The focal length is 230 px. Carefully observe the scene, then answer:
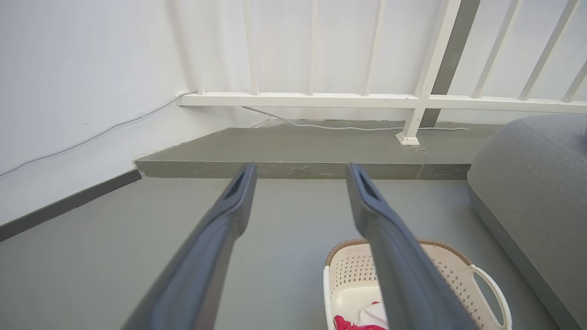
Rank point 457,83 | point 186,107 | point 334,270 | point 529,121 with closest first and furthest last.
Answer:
1. point 334,270
2. point 529,121
3. point 186,107
4. point 457,83

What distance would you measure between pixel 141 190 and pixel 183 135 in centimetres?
24.3

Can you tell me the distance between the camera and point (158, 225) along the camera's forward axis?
0.647m

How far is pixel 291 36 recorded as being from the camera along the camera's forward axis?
884 mm

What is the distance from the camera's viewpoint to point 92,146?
26.03 inches

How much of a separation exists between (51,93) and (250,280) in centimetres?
69.5

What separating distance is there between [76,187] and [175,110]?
39.3 centimetres

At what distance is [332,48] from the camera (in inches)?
35.72

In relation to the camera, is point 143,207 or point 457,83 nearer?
point 143,207

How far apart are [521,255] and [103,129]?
1.150m

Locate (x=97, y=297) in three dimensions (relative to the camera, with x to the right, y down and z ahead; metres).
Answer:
(-0.448, 0.326, 0.483)

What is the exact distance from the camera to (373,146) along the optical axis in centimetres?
85.7

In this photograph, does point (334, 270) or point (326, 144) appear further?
point (326, 144)

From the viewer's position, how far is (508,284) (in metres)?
0.503

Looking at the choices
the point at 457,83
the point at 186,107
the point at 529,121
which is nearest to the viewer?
the point at 529,121

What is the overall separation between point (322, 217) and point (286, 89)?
0.607m

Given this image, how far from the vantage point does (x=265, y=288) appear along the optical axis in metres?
0.509

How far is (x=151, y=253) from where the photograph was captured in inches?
22.65

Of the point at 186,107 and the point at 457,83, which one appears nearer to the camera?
the point at 186,107

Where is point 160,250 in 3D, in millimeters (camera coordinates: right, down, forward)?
(-351, 253, 582)

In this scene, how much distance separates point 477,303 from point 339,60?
88.0 centimetres

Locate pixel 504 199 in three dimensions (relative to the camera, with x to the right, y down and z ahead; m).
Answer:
(0.507, 0.105, 0.513)

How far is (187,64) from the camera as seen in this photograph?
28.68 inches
